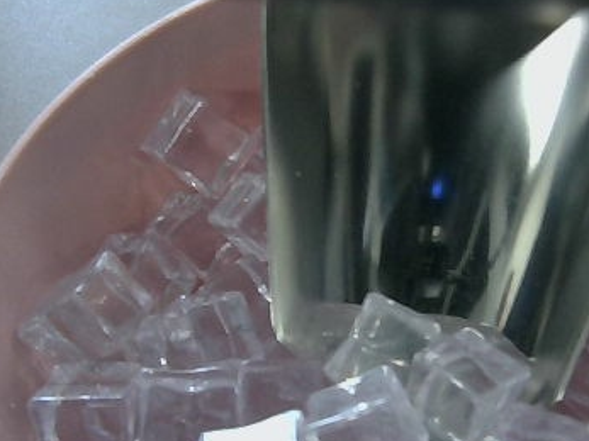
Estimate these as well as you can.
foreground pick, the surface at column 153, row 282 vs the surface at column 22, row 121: The surface at column 153, row 282
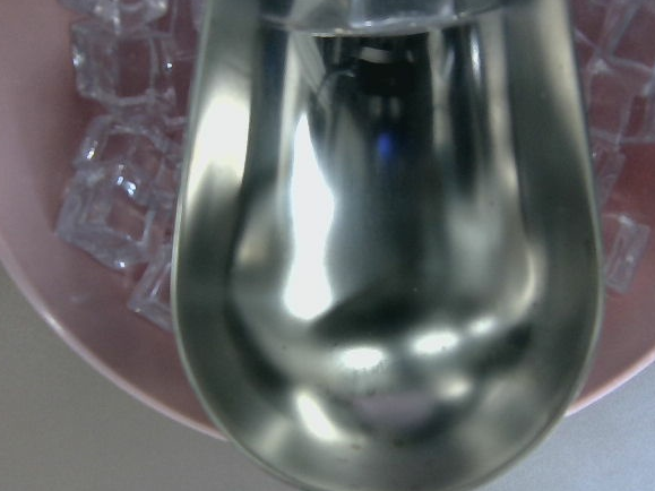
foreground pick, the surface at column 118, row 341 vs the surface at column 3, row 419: The surface at column 118, row 341
